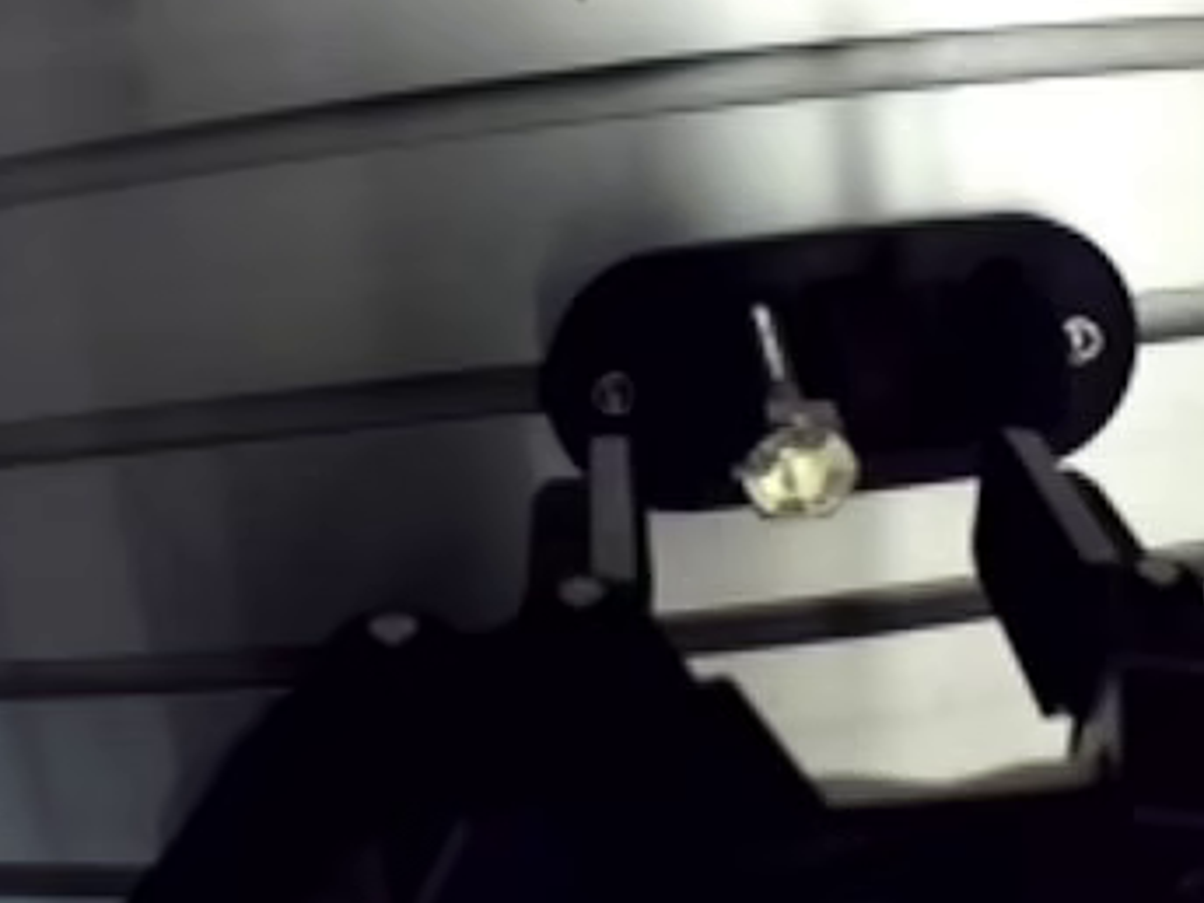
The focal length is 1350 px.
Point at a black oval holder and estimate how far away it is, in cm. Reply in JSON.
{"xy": [936, 309], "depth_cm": 22.4}
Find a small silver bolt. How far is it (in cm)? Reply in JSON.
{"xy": [1083, 334], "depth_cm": 22.2}
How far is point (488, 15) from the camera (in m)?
0.224
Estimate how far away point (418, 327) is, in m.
0.236
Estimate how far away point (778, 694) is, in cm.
24.9
